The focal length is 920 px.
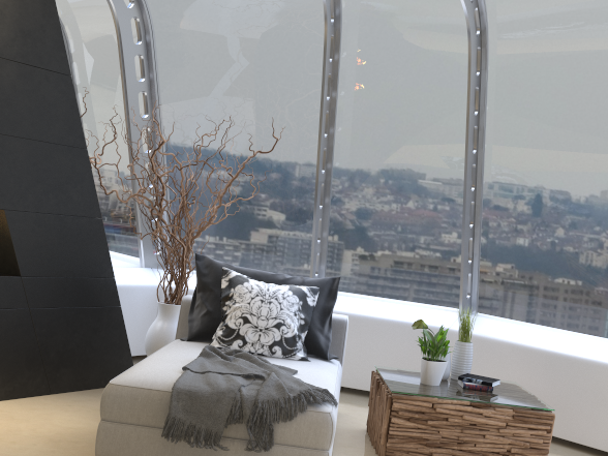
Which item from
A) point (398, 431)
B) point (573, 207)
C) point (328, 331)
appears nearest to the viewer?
point (398, 431)

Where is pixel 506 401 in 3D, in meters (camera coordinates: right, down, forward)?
(1.18, 1.01, 5.31)

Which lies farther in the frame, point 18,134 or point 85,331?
point 85,331

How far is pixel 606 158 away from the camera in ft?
20.8

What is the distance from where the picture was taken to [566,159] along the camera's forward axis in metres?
6.57

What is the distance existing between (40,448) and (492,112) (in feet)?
13.4

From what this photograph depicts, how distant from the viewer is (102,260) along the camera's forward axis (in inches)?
244

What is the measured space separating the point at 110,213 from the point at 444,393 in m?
3.40

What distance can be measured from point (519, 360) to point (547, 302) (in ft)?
2.09

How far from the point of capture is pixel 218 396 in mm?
4458

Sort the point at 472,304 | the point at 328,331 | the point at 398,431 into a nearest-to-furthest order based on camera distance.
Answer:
the point at 398,431
the point at 328,331
the point at 472,304

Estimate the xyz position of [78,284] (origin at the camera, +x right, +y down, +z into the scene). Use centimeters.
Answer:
(-147, 37, 605)

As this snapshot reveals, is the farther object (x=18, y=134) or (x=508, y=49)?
(x=508, y=49)

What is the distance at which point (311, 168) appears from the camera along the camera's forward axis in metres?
7.52

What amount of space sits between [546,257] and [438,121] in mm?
1341

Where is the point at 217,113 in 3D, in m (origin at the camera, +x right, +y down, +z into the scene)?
(-0.71, -0.95, 7.61)

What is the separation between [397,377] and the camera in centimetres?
568

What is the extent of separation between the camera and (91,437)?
5.05 metres

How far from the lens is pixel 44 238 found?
577cm

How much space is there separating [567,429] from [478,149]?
7.27 ft

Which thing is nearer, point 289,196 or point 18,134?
point 18,134

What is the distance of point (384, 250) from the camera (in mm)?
7551

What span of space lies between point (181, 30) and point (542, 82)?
2.92 m
